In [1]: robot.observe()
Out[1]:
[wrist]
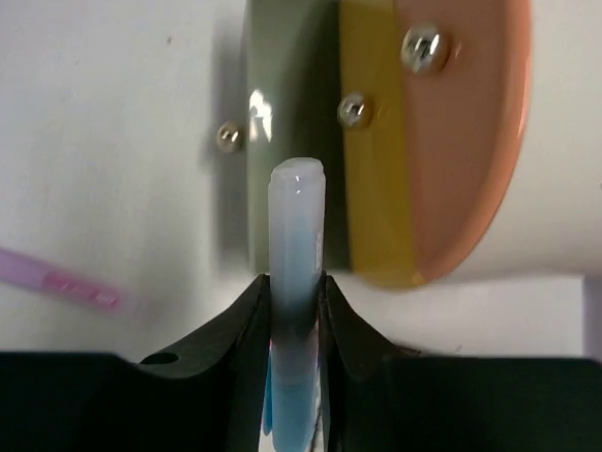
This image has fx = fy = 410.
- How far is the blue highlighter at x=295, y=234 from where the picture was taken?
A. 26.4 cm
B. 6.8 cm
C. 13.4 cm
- C
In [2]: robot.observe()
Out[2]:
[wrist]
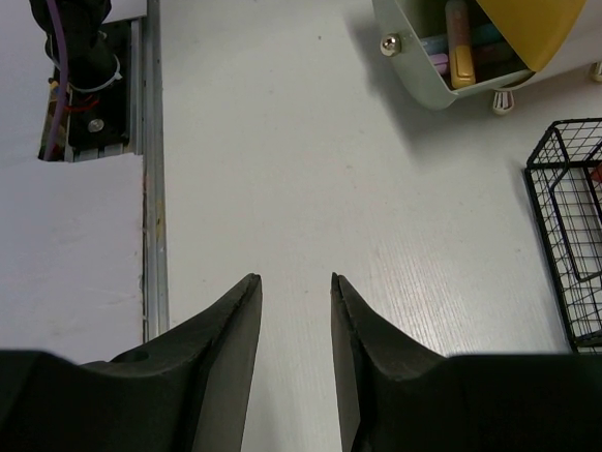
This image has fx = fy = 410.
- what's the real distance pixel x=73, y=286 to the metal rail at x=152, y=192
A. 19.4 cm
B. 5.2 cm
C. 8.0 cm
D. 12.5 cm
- D
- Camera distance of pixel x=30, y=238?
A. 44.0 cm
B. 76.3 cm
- A
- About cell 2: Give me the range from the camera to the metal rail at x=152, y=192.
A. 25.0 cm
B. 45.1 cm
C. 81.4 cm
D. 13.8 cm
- B
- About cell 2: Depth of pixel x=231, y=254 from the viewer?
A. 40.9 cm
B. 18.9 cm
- A
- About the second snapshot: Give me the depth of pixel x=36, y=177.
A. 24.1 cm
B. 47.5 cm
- B
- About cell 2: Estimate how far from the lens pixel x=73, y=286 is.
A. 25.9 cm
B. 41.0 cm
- B
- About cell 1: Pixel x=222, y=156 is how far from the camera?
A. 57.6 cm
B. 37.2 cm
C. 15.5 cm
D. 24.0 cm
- B
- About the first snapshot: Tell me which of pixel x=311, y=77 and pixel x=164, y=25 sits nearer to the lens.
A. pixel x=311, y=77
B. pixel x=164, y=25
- A
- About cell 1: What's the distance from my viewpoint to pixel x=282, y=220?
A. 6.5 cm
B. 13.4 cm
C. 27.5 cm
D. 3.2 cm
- B
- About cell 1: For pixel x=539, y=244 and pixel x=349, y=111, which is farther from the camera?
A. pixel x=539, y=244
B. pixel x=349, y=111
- B
